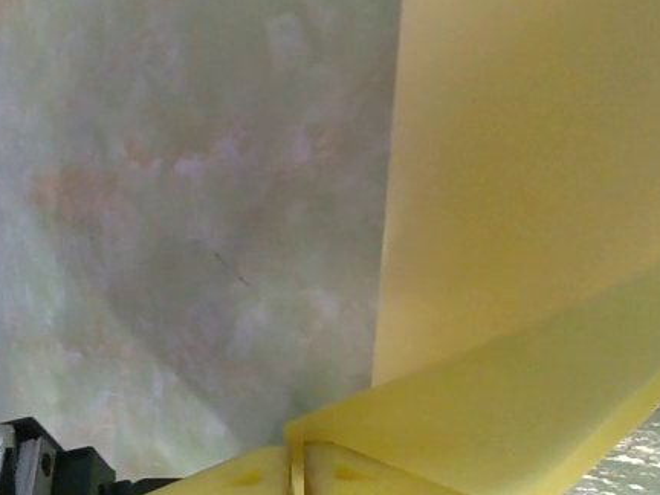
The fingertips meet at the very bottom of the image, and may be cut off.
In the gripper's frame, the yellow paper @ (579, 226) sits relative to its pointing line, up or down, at 0.033 meters up.
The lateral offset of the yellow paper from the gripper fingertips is 0.047 meters right.
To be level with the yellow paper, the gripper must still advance 0.021 meters.
